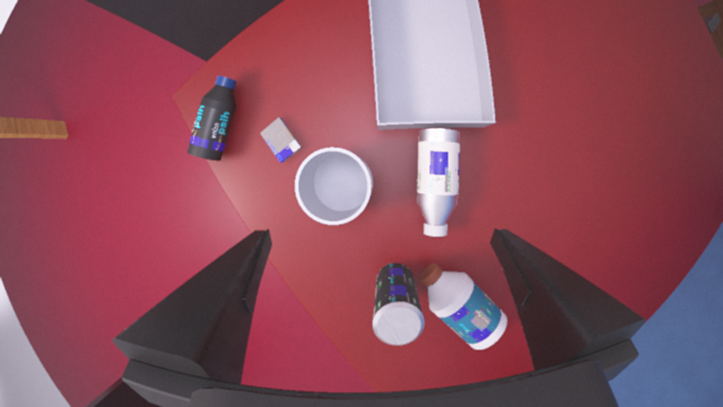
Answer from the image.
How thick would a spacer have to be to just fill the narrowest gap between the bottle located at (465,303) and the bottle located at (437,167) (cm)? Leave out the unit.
3.9
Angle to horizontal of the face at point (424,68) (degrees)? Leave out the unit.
0
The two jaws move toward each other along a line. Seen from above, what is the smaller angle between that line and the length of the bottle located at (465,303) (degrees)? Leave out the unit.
44
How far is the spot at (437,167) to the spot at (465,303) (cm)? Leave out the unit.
17.2
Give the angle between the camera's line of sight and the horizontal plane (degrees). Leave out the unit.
82
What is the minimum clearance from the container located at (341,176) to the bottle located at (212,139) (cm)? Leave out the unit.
13.6
